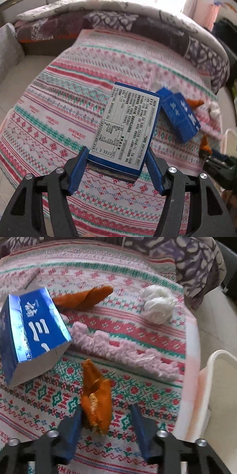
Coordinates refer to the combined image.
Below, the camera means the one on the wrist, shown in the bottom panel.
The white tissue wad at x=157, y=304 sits 13 cm from the camera.
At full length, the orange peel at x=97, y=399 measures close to 6 cm.
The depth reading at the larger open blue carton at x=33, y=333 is 11 cm.
